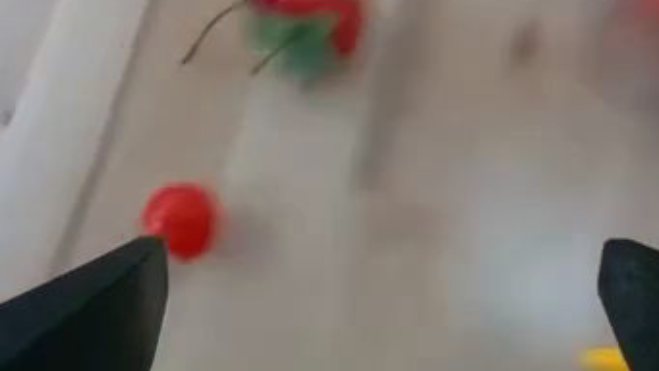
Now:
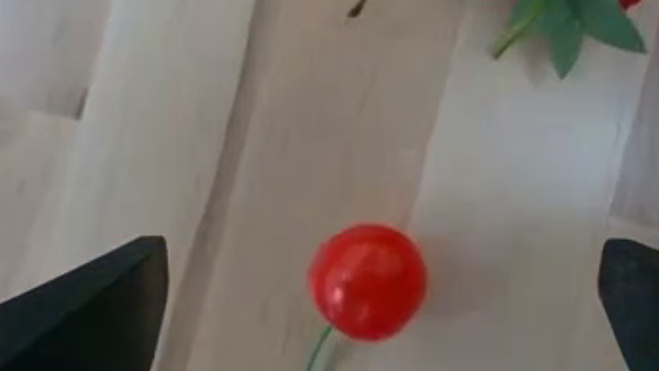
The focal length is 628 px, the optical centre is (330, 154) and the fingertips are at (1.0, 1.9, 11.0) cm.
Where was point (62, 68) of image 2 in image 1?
out of view
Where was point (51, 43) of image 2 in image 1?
out of view
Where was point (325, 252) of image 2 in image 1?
[151, 197]
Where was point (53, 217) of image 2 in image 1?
out of view
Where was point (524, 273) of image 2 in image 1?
[297, 224]
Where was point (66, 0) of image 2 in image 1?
[6, 55]
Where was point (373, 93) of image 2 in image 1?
[196, 111]
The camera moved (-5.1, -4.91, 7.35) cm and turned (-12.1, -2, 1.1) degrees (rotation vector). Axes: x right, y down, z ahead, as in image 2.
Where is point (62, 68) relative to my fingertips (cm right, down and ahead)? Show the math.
Same point in image 1: out of view, so can't triangulate
Depth ≈ 16.2 cm
Right of the camera = (x - centre x) * depth / focal length = (62 - 330) * 16.2 / 628 = -6.9 cm
Down from the camera = (y - centre y) * depth / focal length = (68 - 154) * 16.2 / 628 = -2.2 cm
Offset = (right, down, depth) - fingertips = (-6.9, -2.2, 16.2) - (1.0, 1.9, 11.0) = (-7.9, -4.1, 5.2) cm
Between the fingers? no
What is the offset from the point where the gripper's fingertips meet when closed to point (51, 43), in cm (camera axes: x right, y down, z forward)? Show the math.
Same point in image 1: out of view, so can't triangulate
Depth ≈ 16.2 cm
Right of the camera = (x - centre x) * depth / focal length = (51 - 330) * 16.2 / 628 = -7.2 cm
Down from the camera = (y - centre y) * depth / focal length = (43 - 154) * 16.2 / 628 = -2.9 cm
Offset = (right, down, depth) - fingertips = (-7.2, -2.9, 16.2) - (1.0, 1.9, 11.0) = (-8.2, -4.8, 5.2) cm
Between the fingers? no
